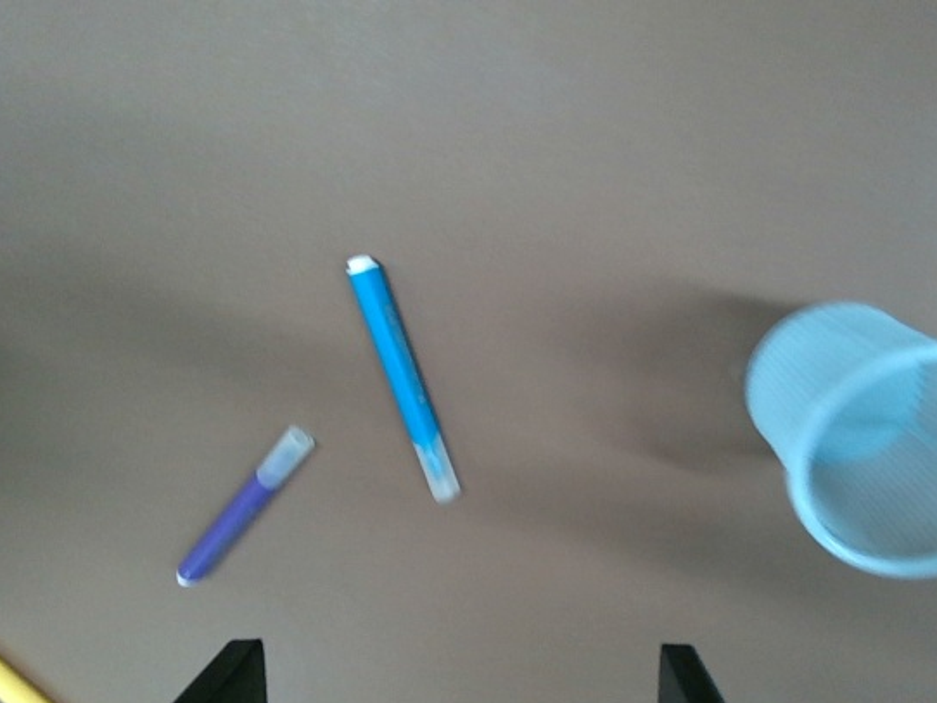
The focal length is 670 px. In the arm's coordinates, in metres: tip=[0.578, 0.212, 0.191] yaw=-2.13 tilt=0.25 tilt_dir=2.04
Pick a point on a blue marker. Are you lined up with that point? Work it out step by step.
Blue marker: at (365, 275)
Spot straight below the gripper: (538, 410)
Error right in the picture ≈ -0.082 m
Error up in the picture ≈ 0.070 m
Picture right, in the arm's axes = (cos(yaw), sin(yaw)) = (cos(-2.13), sin(-2.13)) = (-0.531, -0.848)
Picture up, in the arm's axes = (-sin(yaw), cos(yaw)) = (0.848, -0.531)
Move = error right × picture right + error up × picture up = -0.082 × (-0.531, -0.848) + 0.070 × (0.848, -0.531) = (0.103, 0.032) m
Goal = tip + move = (0.578, 0.212) + (0.103, 0.032) = (0.681, 0.244) m
Distance to move = √(0.103² + 0.032²) = 0.108 m
Lined up (within 0.02 m)? 0.108 ≥ 0.02, so no
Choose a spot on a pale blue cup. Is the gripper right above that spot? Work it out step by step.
Pale blue cup: at (915, 441)
Spot straight below the gripper: (538, 410)
Error right in the picture ≈ 0.179 m
Error up in the picture ≈ -0.003 m
Picture right, in the arm's axes = (cos(yaw), sin(yaw)) = (cos(-2.13), sin(-2.13)) = (-0.531, -0.848)
Picture up, in the arm's axes = (-sin(yaw), cos(yaw)) = (0.848, -0.531)
Move = error right × picture right + error up × picture up = 0.179 × (-0.531, -0.848) + (-0.003) × (0.848, -0.531) = (-0.098, -0.150) m
Goal = tip + move = (0.578, 0.212) + (-0.098, -0.150) = (0.480, 0.062) m
Distance to move = √((-0.098)² + (-0.150)²) = 0.179 m
Lined up (within 0.02 m)? 0.179 ≥ 0.02, so no
